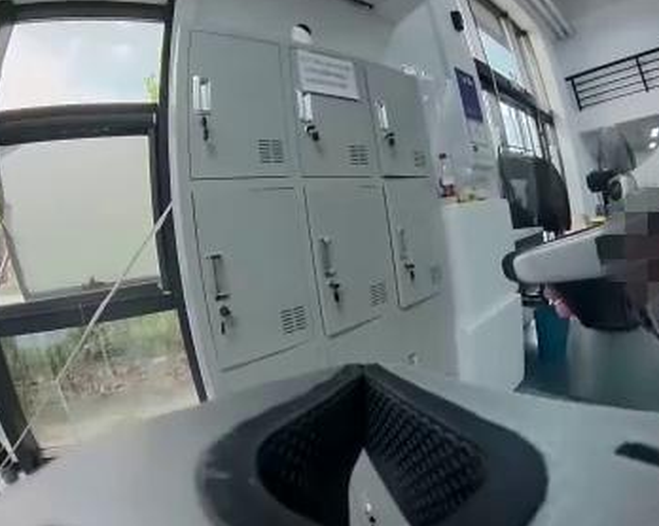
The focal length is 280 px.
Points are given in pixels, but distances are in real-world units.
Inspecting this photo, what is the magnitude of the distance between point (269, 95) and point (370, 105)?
1.199ft

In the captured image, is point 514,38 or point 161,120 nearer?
point 161,120

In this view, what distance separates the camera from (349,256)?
0.848 m

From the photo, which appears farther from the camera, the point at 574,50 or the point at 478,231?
the point at 574,50

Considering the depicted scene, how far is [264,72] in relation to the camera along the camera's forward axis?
2.296 feet

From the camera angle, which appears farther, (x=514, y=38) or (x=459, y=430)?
(x=514, y=38)

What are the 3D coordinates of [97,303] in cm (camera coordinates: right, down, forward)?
(-100.1, 19.8, 108.0)

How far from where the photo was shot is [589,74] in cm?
389.4

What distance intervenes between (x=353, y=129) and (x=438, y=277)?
635mm

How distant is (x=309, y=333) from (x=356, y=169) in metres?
0.517

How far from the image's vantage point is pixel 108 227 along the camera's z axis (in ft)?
3.852

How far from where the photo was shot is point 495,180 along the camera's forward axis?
2.163 m

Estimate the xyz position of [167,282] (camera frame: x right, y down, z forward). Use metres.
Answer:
(-0.722, 0.100, 1.213)

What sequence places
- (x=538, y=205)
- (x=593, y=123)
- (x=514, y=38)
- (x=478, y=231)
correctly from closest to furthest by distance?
(x=478, y=231)
(x=538, y=205)
(x=514, y=38)
(x=593, y=123)

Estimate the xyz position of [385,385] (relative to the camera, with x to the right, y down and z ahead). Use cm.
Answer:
(2.0, 4.5, 10.0)

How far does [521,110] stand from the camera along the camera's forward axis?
3.348m

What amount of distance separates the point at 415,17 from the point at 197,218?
2.313 metres

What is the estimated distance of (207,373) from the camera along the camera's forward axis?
65.9 centimetres

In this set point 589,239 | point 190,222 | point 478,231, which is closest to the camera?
point 589,239

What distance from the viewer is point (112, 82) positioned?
1074mm

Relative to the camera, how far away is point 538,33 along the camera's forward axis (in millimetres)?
3799

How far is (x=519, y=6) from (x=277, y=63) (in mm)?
5971

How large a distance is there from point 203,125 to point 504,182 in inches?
95.79
